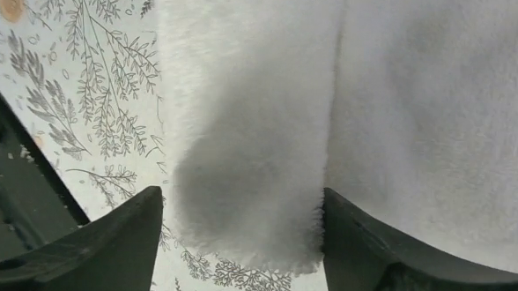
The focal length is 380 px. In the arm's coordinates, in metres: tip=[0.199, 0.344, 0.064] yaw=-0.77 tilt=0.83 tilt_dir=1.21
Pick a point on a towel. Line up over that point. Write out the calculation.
Towel: at (386, 63)
Where the gripper would land: (238, 194)
Error right in the image ≈ 0.047 m
Error up in the image ≈ 0.053 m
Image right, in the arm's axes = (cos(yaw), sin(yaw)) = (cos(-0.77), sin(-0.77)) = (0.718, -0.696)
Image up, in the arm's axes = (-sin(yaw), cos(yaw)) = (0.696, 0.718)
Move = error right * image right + error up * image up = 0.047 * (0.718, -0.696) + 0.053 * (0.696, 0.718) = (0.071, 0.005) m
Target = tip + move = (0.199, 0.344) + (0.071, 0.005) = (0.270, 0.349) m
Distance to move = sqrt(0.071^2 + 0.005^2) = 0.071 m
Lined up before the move (within 0.02 m)? 0.071 >= 0.02, so no
